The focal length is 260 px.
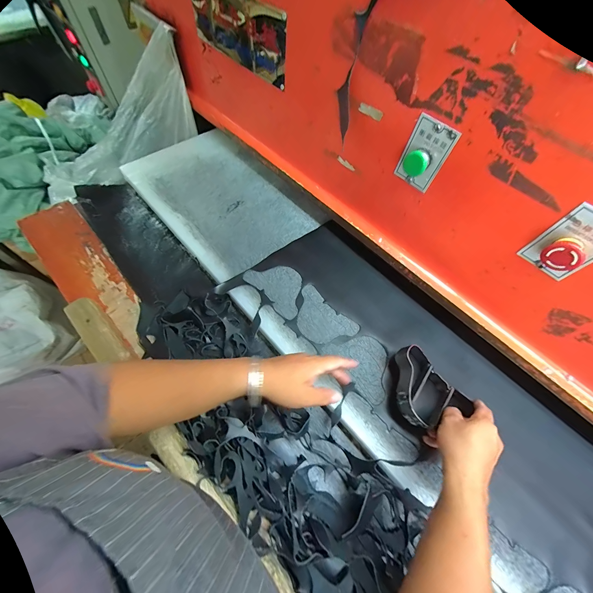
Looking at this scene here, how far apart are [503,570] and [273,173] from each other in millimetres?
808

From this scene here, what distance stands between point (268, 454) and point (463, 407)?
0.31 meters

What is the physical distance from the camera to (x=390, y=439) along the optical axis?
0.41 meters

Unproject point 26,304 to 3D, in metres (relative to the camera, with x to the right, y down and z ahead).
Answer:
(-1.086, 0.030, 1.029)

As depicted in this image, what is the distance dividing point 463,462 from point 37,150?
4.193 ft

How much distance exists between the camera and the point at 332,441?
0.43m

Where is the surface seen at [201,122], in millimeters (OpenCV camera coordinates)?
(-269, -494, 726)

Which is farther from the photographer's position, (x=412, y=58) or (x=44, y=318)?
(x=44, y=318)

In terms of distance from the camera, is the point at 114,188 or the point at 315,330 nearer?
the point at 315,330

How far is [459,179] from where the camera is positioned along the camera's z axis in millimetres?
358

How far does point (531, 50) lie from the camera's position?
9.56 inches

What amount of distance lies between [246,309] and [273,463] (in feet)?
0.85

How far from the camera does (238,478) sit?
0.35 metres

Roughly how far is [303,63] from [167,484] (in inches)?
24.98

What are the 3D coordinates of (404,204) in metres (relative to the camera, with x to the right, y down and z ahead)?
(0.186, -0.158, 0.442)

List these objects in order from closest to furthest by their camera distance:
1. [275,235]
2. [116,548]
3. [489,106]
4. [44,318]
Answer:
[116,548] < [489,106] < [275,235] < [44,318]

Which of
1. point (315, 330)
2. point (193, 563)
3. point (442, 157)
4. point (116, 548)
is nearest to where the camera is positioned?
point (116, 548)

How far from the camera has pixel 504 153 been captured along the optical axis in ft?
1.00

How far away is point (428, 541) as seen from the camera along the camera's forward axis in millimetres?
289

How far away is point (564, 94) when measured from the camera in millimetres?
246

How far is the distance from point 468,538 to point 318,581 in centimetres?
19.5

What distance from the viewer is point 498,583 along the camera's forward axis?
343mm

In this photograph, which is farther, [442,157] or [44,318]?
[44,318]
